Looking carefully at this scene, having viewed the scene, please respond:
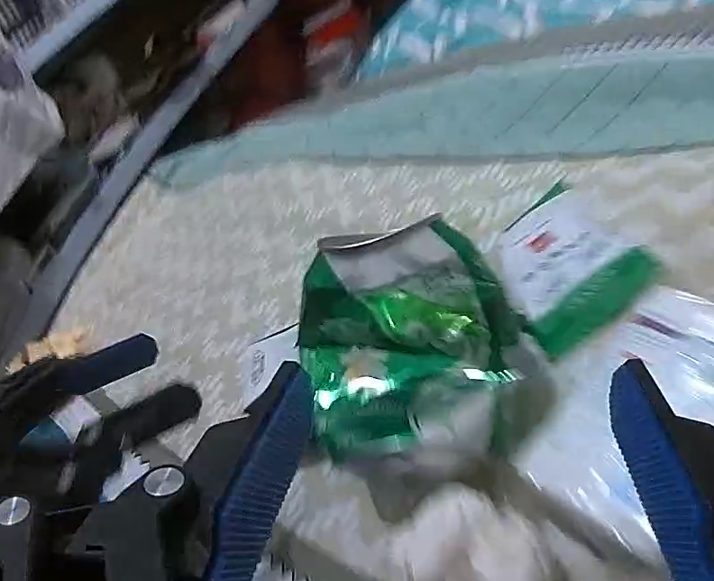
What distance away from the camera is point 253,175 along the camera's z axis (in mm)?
545

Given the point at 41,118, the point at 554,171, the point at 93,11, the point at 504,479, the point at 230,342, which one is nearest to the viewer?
the point at 504,479

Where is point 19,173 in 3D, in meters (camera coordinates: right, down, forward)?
(-0.668, -0.202, 0.920)

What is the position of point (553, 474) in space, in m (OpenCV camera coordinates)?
(0.062, 0.062, 0.168)

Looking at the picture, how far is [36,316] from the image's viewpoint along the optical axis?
94.8 centimetres

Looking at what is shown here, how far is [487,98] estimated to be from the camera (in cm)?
39.8

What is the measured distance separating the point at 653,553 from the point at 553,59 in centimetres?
34.4

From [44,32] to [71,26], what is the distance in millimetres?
78

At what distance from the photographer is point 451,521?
6.80 inches

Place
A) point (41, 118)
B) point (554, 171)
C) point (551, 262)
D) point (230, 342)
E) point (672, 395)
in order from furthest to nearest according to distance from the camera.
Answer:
1. point (41, 118)
2. point (230, 342)
3. point (554, 171)
4. point (551, 262)
5. point (672, 395)

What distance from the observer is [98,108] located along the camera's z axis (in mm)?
1319

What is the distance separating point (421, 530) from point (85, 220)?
1141mm

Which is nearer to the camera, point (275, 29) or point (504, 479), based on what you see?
point (504, 479)

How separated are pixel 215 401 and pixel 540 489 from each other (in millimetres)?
246

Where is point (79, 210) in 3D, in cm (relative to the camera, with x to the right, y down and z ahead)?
(-62.8, -16.0, 112.6)

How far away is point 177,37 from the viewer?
1.506 metres

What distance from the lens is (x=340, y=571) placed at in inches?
8.98

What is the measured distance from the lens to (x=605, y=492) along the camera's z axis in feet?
0.500

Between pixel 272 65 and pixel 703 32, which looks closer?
pixel 703 32

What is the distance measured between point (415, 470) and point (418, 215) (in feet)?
0.686

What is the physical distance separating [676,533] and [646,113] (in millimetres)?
309

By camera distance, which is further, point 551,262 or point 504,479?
point 551,262

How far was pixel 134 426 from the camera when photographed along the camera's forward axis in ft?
0.670
